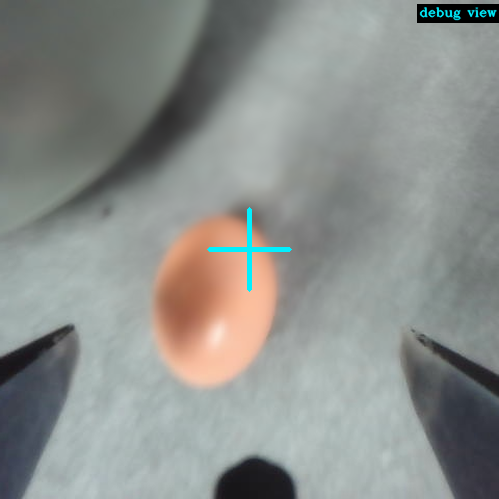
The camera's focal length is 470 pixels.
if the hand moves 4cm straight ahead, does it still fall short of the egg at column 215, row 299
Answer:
no
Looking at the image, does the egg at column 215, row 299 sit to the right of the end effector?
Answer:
no
